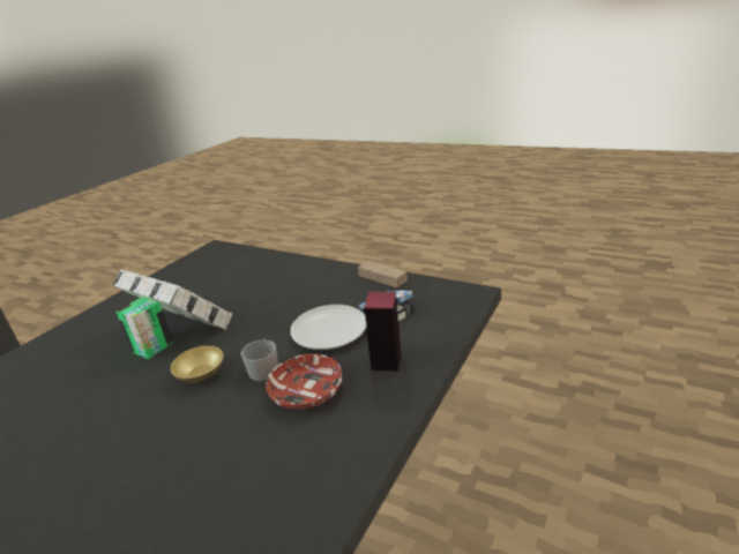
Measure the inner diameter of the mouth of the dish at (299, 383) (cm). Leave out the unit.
11
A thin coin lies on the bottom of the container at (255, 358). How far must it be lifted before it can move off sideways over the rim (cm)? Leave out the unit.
3
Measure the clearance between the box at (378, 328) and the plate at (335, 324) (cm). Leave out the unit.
4
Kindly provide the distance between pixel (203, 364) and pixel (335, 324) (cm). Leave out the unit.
23
